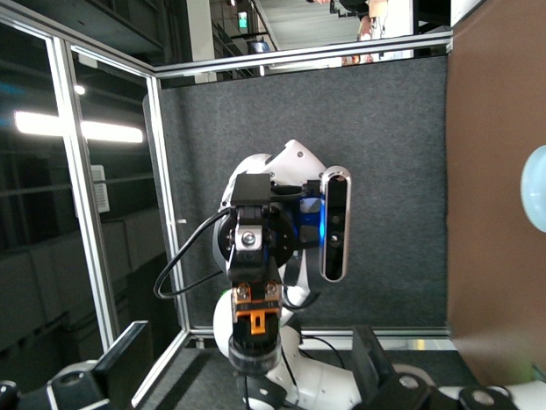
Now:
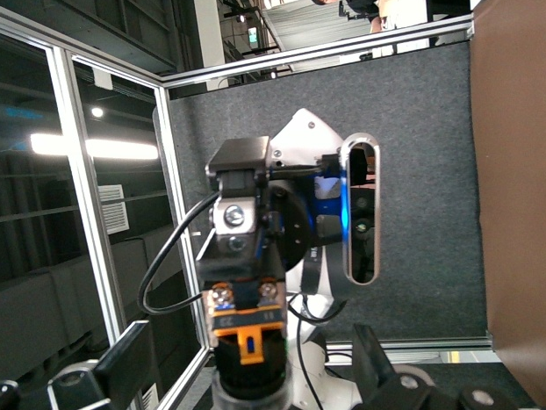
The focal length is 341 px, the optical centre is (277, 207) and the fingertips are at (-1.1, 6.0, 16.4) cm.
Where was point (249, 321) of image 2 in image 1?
[258, 307]
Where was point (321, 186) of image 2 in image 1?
[305, 202]
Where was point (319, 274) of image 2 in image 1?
[299, 270]
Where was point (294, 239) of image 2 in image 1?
[283, 246]
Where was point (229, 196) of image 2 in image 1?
[244, 223]
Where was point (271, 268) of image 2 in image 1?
[272, 274]
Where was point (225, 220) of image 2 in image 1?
[242, 241]
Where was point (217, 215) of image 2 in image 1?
[237, 238]
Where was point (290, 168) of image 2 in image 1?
[282, 191]
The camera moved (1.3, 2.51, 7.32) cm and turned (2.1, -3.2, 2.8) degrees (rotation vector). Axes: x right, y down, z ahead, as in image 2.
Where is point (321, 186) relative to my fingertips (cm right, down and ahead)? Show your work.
Same point in image 1: (305, 202)
Lens distortion: small
Corrected for the turn = (305, 202) rotated by (-2.1, 3.2, -2.8) degrees = (324, 213)
Parallax in y = 213 − 186 = 27 px
Pixels from centre = 213 − 207 = 6 px
Depth = (focal length × move down − pixels from centre × move ahead) / parallax = (341 × 2.51 − 6 × 7.32) / 27 = (855.91 − 43.92) / 27 = 811.99 / 27 = 30.1 cm
Right of the camera = (x − centre x) × depth / focal length = (321 − 277) × 30.1 / 341 = 3.9 cm
Down from the camera = (y − centre y) × depth / focal length = (186 − 207) × 30.1 / 341 = -1.9 cm
Offset = (right, down, depth) − fingertips = (3.9, -1.9, 30.1) − (-1.1, 6.0, 16.4) = (5.0, -7.9, 13.7) cm
Between the fingers? no
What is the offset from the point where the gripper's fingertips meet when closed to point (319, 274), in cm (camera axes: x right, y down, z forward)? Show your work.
Same point in image 1: (299, 270)
Lens distortion: small
Corrected for the turn = (299, 270) rotated by (-2.1, 3.2, -2.8) degrees = (322, 282)
Parallax in y = 282 − 274 = 8 px, too small to triangulate
Depth ≈ 35.5 cm
Right of the camera = (x − centre x) × depth / focal length = (319 − 277) × 35.5 / 341 = 4.4 cm
Down from the camera = (y − centre y) × depth / focal length = (274 − 207) × 35.5 / 341 = 7.0 cm
Offset = (right, down, depth) − fingertips = (4.4, 7.0, 35.5) − (-1.1, 6.0, 16.4) = (5.5, 1.0, 19.1) cm
Between the fingers? no
